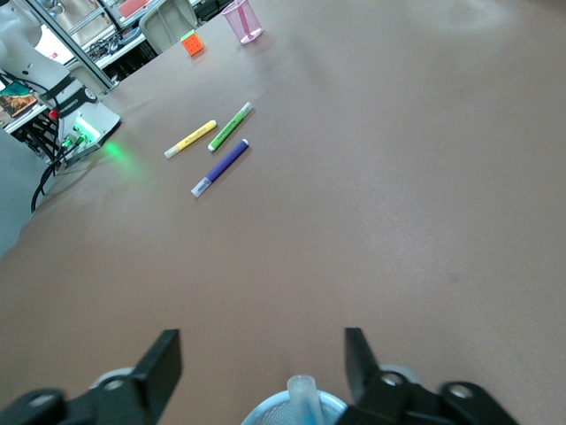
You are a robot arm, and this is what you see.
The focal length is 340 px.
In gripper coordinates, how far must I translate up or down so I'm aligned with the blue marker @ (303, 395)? The gripper should go 41 millimeters down.
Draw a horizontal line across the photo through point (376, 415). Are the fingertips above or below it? The fingertips appear above point (376, 415) in the photo.
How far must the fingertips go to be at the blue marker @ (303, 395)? Estimated at 48 millimeters.
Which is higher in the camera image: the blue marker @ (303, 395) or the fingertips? In the camera image, the fingertips appear higher than the blue marker @ (303, 395).
